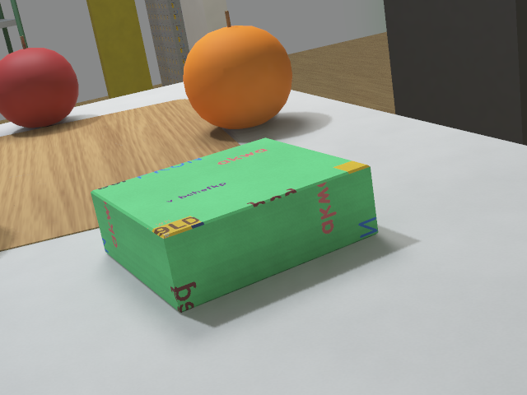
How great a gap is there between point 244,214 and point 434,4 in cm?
243.1

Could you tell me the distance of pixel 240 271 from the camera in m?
0.258

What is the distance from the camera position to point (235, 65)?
44.8 centimetres

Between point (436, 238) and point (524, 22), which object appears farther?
point (524, 22)

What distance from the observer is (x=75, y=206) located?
1.255 ft

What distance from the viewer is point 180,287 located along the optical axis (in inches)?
9.74

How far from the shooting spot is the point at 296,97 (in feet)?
1.834

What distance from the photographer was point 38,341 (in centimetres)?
24.7

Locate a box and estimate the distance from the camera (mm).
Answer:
[234,218], 253 mm

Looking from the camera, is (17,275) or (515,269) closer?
(515,269)

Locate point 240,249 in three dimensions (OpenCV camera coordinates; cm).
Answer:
(-0.8, 1.8, 25.6)

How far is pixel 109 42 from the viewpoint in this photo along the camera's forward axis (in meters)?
3.191

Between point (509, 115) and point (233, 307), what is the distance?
2243mm

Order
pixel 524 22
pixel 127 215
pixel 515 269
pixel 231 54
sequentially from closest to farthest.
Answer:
pixel 515 269, pixel 127 215, pixel 231 54, pixel 524 22

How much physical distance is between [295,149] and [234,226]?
7.2 centimetres

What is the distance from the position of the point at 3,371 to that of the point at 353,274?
0.388ft

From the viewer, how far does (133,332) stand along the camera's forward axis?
9.56 inches

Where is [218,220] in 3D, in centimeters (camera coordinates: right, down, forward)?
(-1.5, 0.8, 25.0)
